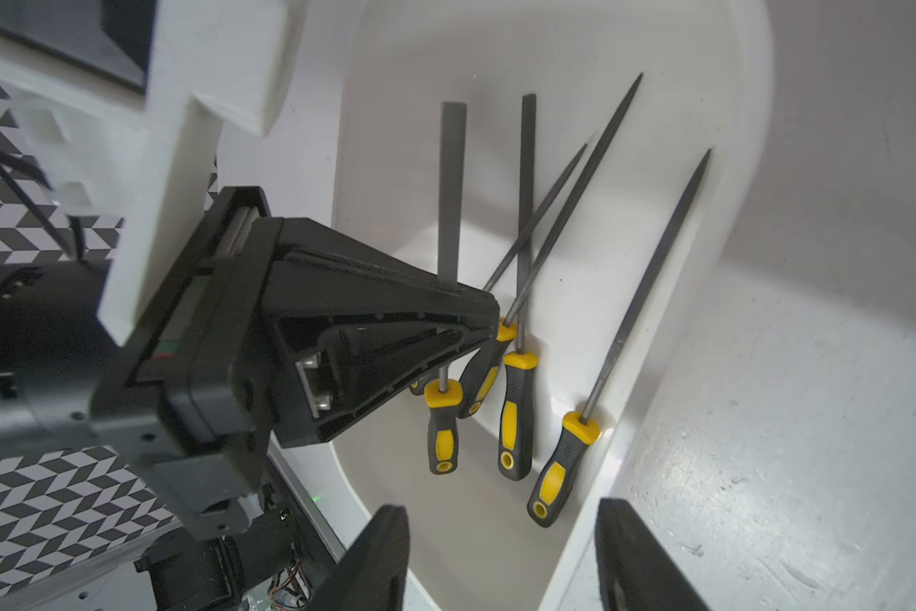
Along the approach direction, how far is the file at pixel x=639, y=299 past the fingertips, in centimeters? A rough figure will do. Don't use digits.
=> Eight centimetres.
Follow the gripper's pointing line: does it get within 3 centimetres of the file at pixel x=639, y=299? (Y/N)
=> N.
